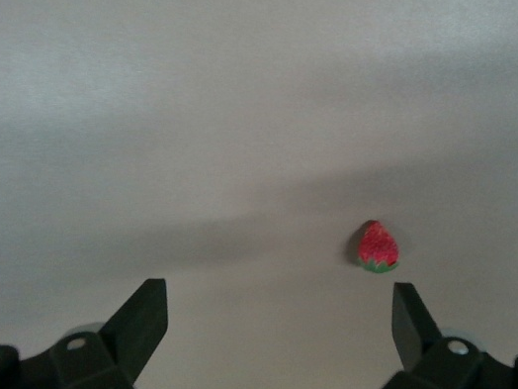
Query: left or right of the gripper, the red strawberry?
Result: Right.
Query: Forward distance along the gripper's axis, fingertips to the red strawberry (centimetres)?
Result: 11.2 centimeters.
